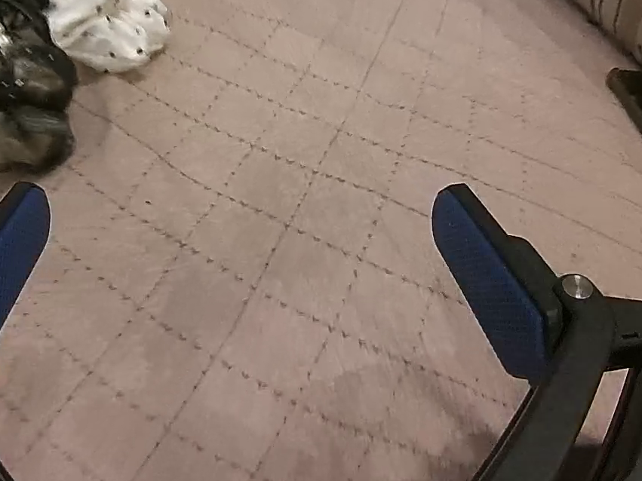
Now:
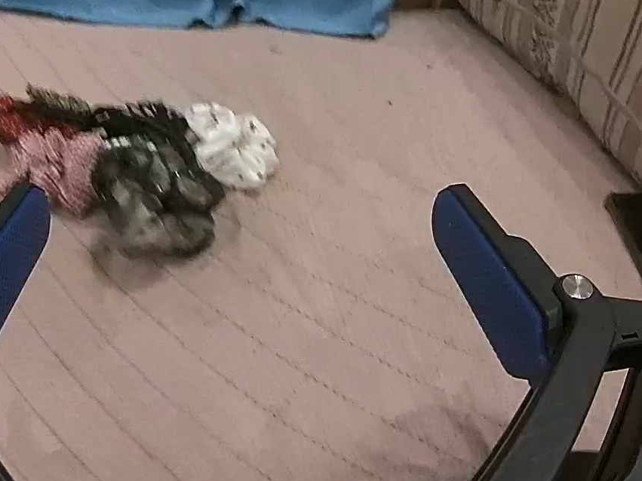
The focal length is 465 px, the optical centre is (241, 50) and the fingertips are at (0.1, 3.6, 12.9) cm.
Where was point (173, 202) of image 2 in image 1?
[1, 93]
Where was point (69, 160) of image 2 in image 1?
out of view
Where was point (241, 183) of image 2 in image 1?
[113, 63]
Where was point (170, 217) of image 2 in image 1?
out of view
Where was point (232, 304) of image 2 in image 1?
[96, 241]
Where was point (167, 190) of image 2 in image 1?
out of view
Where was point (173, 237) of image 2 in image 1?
[3, 143]
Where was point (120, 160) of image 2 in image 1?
out of view
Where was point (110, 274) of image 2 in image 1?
out of view
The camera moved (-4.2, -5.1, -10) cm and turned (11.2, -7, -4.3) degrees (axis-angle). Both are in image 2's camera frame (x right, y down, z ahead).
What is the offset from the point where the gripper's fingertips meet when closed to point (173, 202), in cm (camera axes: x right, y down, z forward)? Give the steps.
Same point in image 1: (1, 93)
Lens distortion: too large to triangulate
Depth by eye ≈ 29.0 cm
Right of the camera ≈ -4.5 cm
Down from the camera ≈ 9.9 cm
Offset = (right, down, depth) − fingertips = (-4.5, 9.9, 29.0) − (0.1, 3.6, 12.9) = (-4.6, 6.3, 16.1) cm
Between the fingers? no
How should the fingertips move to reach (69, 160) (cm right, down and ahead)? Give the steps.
Same point in image 1: out of view, so can't triangulate
Depth by eye ≈ 32.8 cm
Right of the camera ≈ -13.1 cm
Down from the camera ≈ 8.3 cm
Offset = (right, down, depth) − fingertips = (-13.1, 8.3, 32.8) − (0.1, 3.6, 12.9) = (-13.2, 4.7, 19.9) cm
Between the fingers? no
